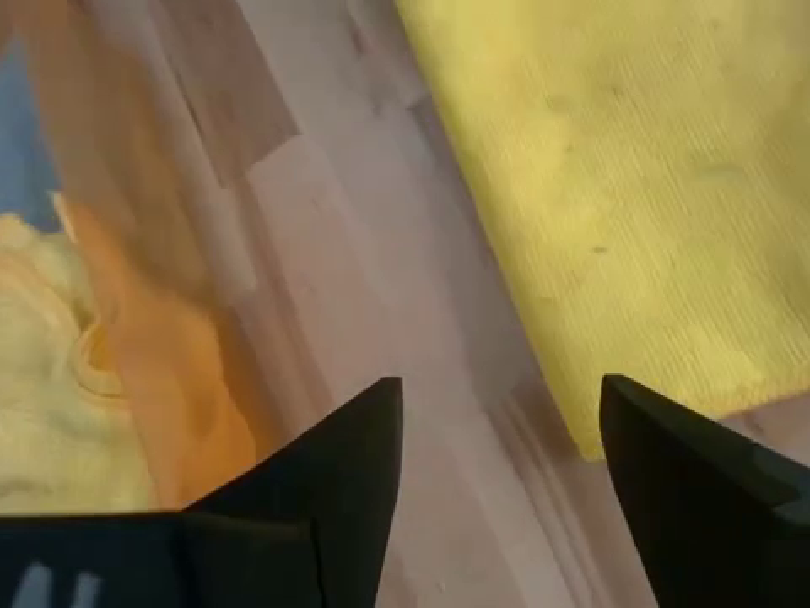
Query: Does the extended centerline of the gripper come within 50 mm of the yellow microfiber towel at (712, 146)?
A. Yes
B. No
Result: B. No
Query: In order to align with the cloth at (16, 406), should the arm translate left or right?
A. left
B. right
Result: A. left
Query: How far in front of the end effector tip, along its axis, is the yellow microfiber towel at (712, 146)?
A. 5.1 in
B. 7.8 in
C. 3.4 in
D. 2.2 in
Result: C. 3.4 in
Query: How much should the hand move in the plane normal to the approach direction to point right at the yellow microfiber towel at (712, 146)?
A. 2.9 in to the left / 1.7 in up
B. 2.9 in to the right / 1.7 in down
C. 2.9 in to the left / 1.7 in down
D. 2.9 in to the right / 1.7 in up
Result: D. 2.9 in to the right / 1.7 in up
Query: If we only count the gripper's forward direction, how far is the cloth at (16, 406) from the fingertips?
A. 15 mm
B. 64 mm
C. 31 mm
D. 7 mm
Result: B. 64 mm
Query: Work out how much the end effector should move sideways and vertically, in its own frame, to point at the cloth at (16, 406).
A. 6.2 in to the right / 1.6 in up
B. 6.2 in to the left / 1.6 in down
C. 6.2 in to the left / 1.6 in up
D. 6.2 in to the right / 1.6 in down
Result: B. 6.2 in to the left / 1.6 in down
